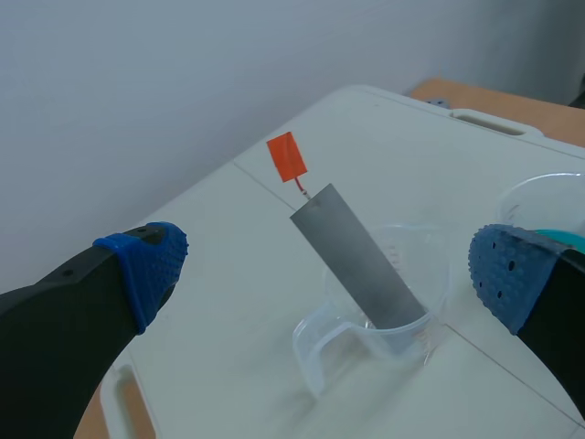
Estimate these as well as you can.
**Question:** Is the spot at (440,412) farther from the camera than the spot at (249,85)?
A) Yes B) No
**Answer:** B)

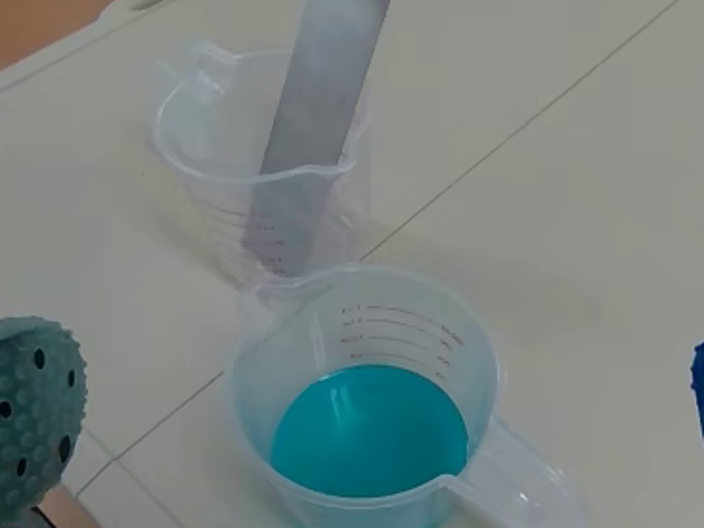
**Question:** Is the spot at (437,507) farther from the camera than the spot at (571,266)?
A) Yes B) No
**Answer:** B)

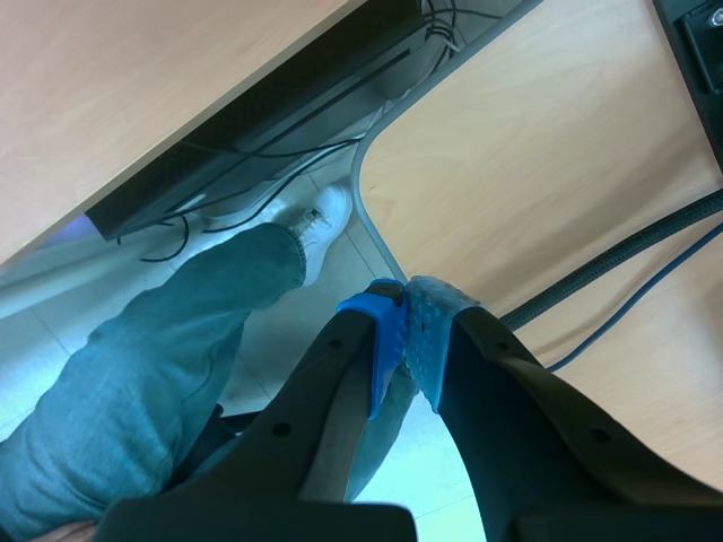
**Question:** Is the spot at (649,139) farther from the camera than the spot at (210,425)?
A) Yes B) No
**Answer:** B)

